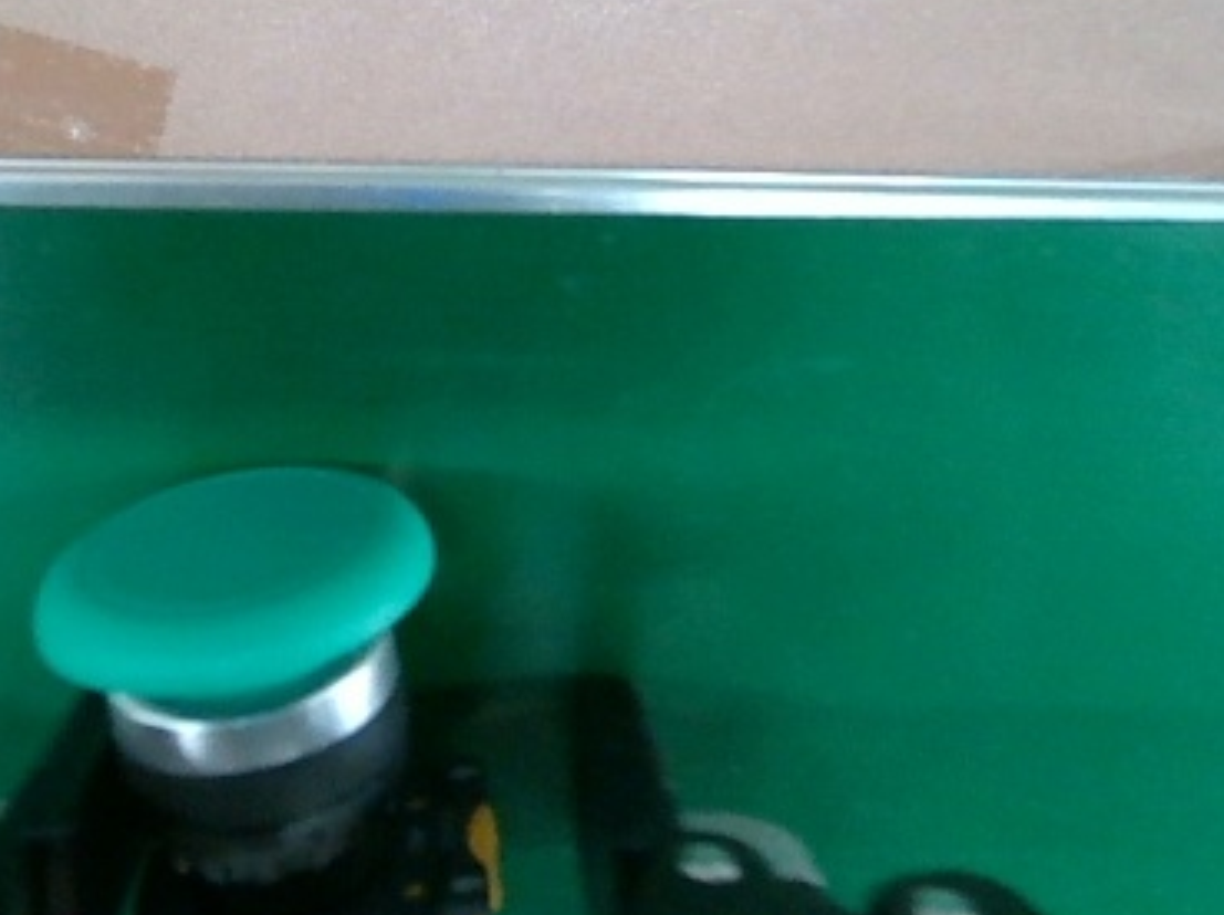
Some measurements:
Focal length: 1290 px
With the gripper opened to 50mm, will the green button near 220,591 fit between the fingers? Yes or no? Yes
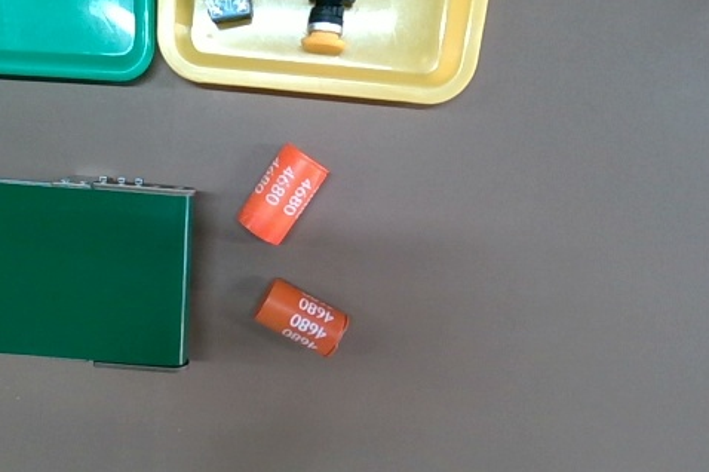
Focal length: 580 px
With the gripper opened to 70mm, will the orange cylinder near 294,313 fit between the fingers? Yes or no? Yes
